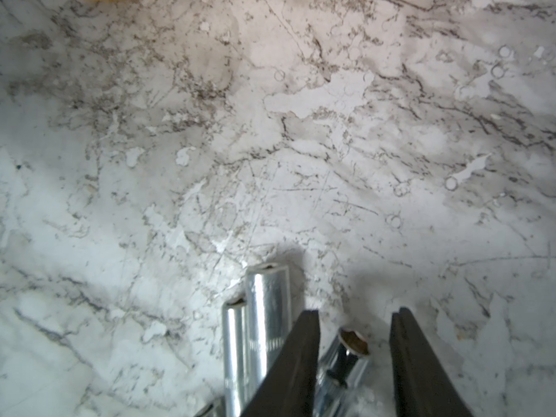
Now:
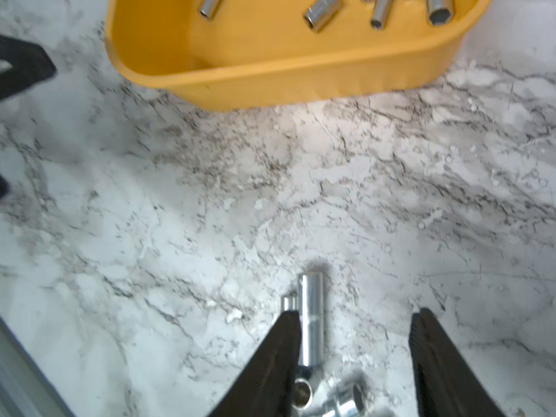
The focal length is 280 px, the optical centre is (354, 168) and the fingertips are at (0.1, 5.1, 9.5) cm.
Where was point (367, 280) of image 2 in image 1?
[363, 274]
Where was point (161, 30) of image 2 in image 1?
out of view
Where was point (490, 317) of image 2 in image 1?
out of view
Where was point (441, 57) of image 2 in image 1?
out of view
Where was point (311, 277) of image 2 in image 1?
[268, 277]
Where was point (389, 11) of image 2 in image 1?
out of view
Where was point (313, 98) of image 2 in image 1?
out of view
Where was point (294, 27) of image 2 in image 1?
out of view
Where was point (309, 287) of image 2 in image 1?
[265, 294]
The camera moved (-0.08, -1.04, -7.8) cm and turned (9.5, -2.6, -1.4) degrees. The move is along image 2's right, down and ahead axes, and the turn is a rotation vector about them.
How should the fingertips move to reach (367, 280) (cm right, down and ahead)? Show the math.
In image 1: (363, 274)
Lens distortion: small
Without the rotation = (363, 274) rotated by (-9.5, 2.6, 1.4) degrees = (374, 332)
Disparity in y = 332 - 280 = 52 px
Pixels from centre = 332 - 168 = 164 px
Depth = (focal length * move down - pixels from centre * move ahead) / disparity = (280 * (-1.04) - 164 * (-7.8)) / 52 = (-291.2 - (-1279.2)) / 52 = 988 / 52 = 19.0 cm
Right of the camera: about 0.9 cm
Down from the camera: about 7.1 cm
From the fingertips = (right, down, depth) - fingertips = (0.9, 7.1, 19.0) - (0.1, 5.1, 9.5) = (0.8, 2.0, 9.5) cm
Between the fingers? no
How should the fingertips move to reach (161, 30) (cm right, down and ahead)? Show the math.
In image 1: out of view, so can't triangulate
Estimated depth: about 21.8 cm
Right of the camera: about -15.1 cm
Down from the camera: about -10.1 cm
From the fingertips = (right, down, depth) - fingertips = (-15.1, -10.1, 21.8) - (0.1, 5.1, 9.5) = (-15.2, -15.2, 12.3) cm
Between the fingers? no
